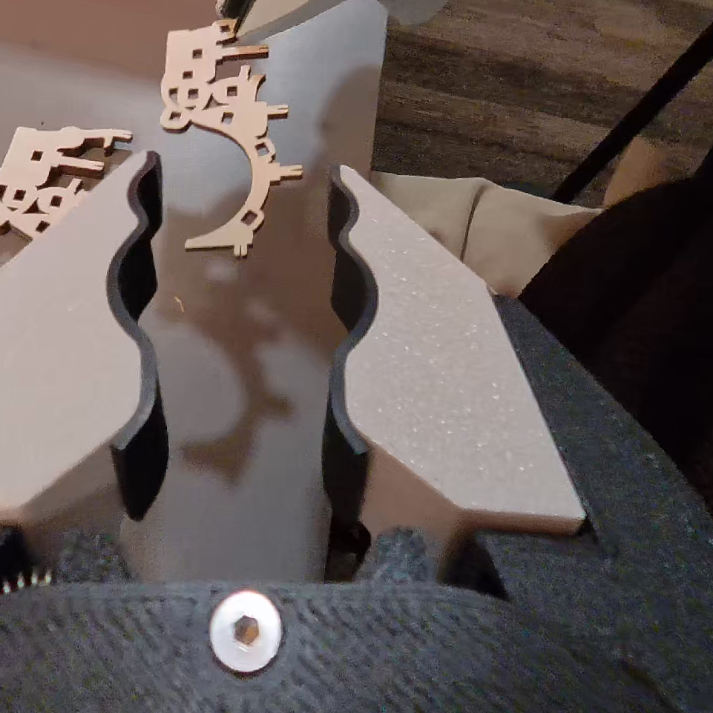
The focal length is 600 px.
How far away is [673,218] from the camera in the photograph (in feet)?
0.850

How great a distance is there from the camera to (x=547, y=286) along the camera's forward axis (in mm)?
268

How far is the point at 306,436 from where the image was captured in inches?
7.04

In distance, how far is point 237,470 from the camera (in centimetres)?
17.1

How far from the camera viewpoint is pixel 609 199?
0.328 metres

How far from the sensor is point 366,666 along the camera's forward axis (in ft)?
0.183

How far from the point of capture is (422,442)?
7.7 centimetres
